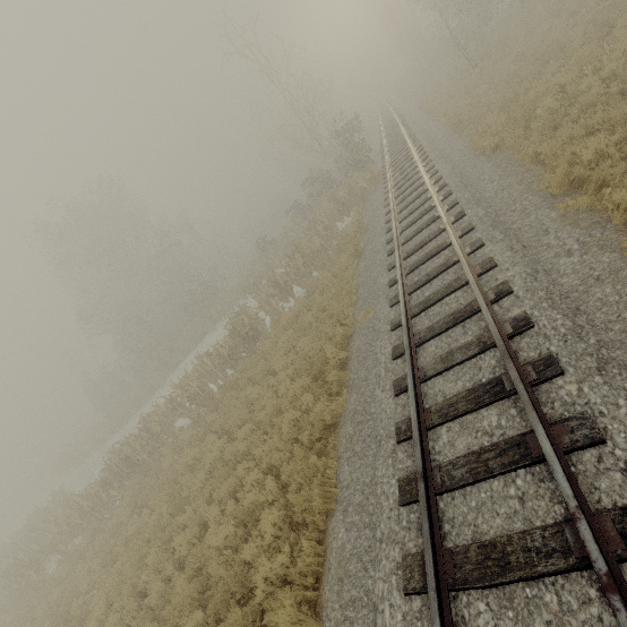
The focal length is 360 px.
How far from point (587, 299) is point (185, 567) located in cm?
1054

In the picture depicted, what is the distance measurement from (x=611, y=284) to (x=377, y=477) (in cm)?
436

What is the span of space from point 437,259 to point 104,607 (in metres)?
13.3

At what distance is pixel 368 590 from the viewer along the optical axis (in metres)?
4.56

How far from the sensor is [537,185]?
876 centimetres

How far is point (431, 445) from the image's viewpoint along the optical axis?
208 inches

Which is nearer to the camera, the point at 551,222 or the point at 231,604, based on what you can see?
the point at 231,604

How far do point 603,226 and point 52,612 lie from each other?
64.4ft

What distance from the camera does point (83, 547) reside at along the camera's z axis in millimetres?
15219

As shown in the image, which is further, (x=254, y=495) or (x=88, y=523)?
(x=88, y=523)

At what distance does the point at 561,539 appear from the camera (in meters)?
3.39

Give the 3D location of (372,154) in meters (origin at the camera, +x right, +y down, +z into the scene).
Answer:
(4.99, -13.53, 31.79)

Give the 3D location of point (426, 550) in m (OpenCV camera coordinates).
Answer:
(1.25, 2.65, 4.00)

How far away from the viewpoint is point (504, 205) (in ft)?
29.6

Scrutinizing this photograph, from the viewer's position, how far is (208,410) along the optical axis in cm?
1507

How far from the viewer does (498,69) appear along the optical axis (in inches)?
790

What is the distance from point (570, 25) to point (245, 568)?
22.4 meters

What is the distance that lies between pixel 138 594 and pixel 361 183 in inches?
813

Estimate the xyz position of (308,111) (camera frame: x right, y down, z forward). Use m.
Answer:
(-0.45, -15.14, 27.86)

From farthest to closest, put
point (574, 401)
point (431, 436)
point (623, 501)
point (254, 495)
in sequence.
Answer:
point (254, 495) > point (431, 436) > point (574, 401) > point (623, 501)

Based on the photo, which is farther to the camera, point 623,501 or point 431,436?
point 431,436

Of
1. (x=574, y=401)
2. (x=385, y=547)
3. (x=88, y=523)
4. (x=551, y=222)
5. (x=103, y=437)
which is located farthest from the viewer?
(x=103, y=437)

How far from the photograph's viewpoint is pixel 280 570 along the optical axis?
5.93 metres
